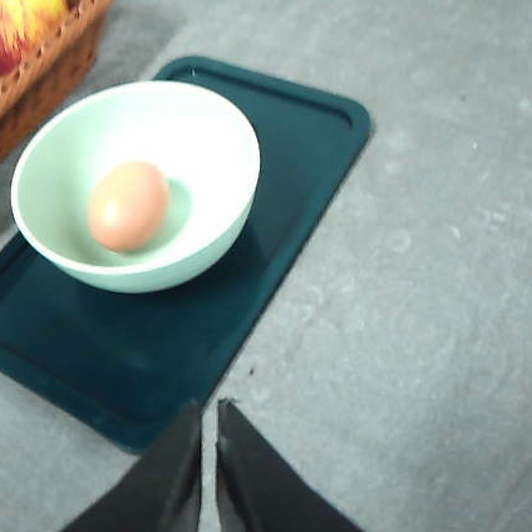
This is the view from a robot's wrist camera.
how wide the small smooth reddish-brown egg is? Reply in plain English.
Answer:
I'd say 2.2 inches.
Quick check: the green bowl wider than 4 inches?
Answer:
Yes.
Between the red-and-yellow apple and the tray near (119, 360), which is further from where the shot was taken? Reply in plain English.
Answer:
The red-and-yellow apple.
